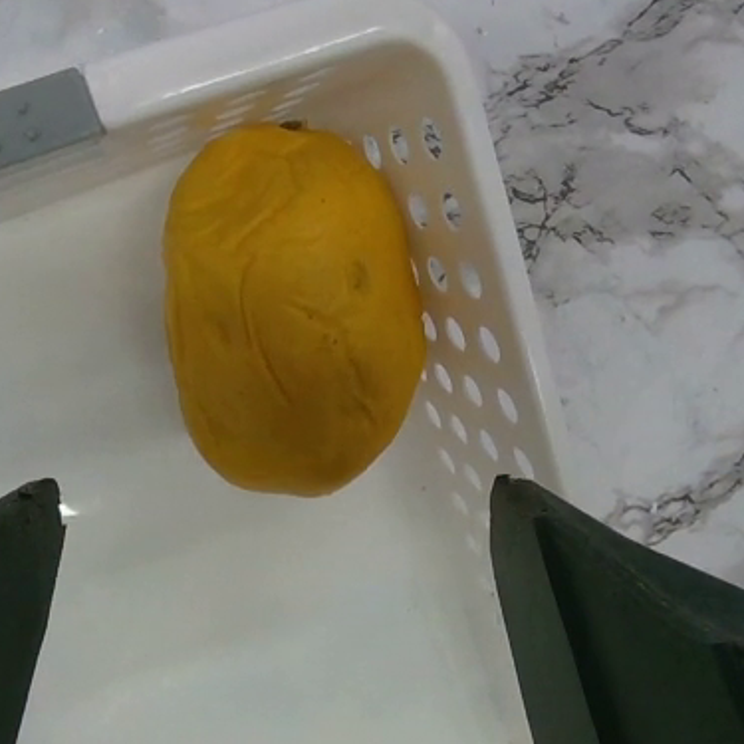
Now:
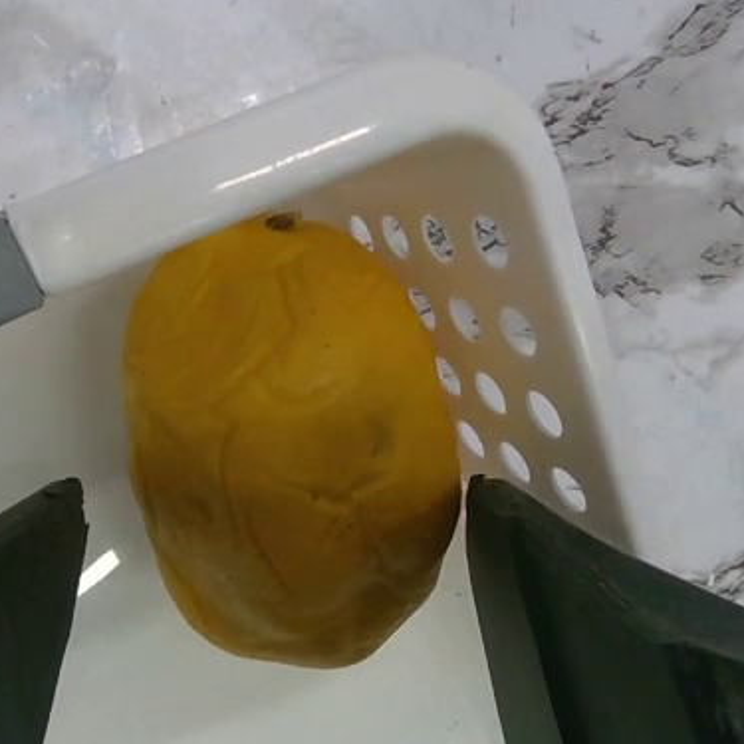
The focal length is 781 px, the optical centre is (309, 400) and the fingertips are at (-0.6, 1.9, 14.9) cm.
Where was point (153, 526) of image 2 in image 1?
[181, 362]
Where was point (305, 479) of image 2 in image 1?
[303, 301]
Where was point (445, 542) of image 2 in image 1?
[410, 391]
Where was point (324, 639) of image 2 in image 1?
[313, 449]
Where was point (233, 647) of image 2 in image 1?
[236, 473]
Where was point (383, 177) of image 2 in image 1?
[357, 90]
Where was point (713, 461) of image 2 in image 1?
[658, 398]
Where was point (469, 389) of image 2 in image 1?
[425, 279]
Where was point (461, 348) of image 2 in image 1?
[418, 242]
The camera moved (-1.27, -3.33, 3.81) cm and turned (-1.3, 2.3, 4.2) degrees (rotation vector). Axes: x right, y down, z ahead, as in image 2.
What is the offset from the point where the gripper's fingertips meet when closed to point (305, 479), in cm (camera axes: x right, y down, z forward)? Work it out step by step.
In image 1: (303, 301)
Lens distortion: small
Corrected for the turn = (303, 301) rotated by (1.3, -2.3, -4.2) degrees = (264, 285)
Disparity in y = 285 − 479 = -194 px
Pixels from centre = 285 − 400 = -115 px
Depth = (focal length × move down − pixels from centre × move ahead) / disparity = (781 × (-3.33) − (-115) × 3.81) / (-194) = (-2600.73 − (-438.15)) / (-194) = -2162.58 / (-194) = 11.1 cm
Right of the camera = (x − centre x) × depth / focal length = (305 − 309) × 11.1 / 781 = -0.1 cm
Down from the camera = (y − centre y) × depth / focal length = (479 − 400) × 11.1 / 781 = 1.1 cm
Offset = (right, down, depth) − fingertips = (-0.1, 1.1, 11.1) − (-0.6, 1.9, 14.9) = (0.5, -0.8, -3.8) cm
Would the fingertips close on that exact spot? no
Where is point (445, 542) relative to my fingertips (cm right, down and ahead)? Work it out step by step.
In image 1: (410, 391)
Lens distortion: small
Corrected for the turn = (410, 391) rotated by (1.3, -2.3, -4.2) degrees = (377, 367)
Disparity in y = 367 − 542 = -175 px
Pixels from centre = 367 − 400 = -33 px
Depth = (focal length × move down − pixels from centre × move ahead) / disparity = (781 × (-3.33) − (-33) × 3.81) / (-175) = (-2600.73 − (-125.73)) / (-175) = -2475 / (-175) = 14.1 cm
Right of the camera = (x − centre x) × depth / focal length = (445 − 309) × 14.1 / 781 = 2.5 cm
Down from the camera = (y − centre y) × depth / focal length = (542 − 400) × 14.1 / 781 = 2.6 cm
Offset = (right, down, depth) − fingertips = (2.5, 2.6, 14.1) − (-0.6, 1.9, 14.9) = (3.1, 0.7, -0.8) cm
Would the fingertips close on that exact spot? maybe
